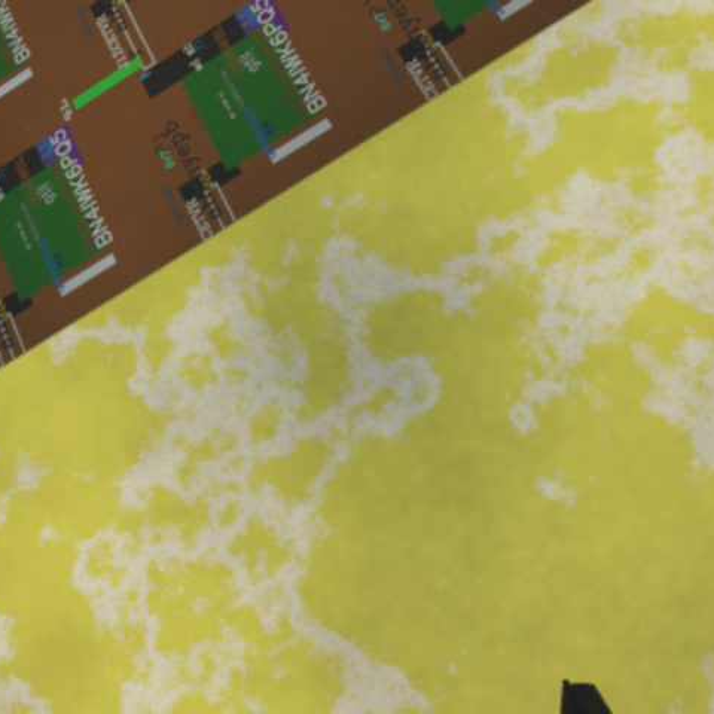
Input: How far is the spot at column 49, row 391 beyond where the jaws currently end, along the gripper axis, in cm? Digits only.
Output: 24.1
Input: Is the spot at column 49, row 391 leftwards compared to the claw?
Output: yep
